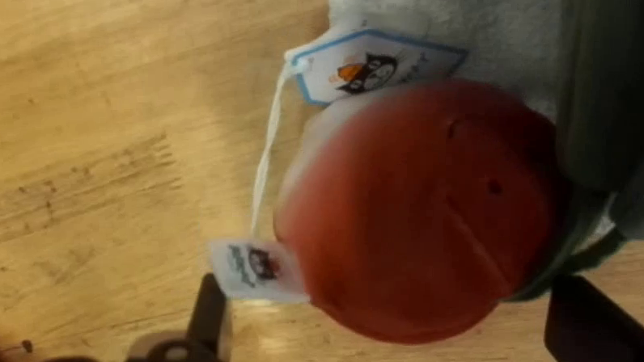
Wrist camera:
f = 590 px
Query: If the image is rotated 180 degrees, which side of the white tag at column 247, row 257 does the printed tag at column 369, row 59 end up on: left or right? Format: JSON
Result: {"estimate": "left"}
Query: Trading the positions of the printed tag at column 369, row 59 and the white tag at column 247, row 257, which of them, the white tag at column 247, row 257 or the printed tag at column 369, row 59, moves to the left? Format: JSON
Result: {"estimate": "the printed tag"}
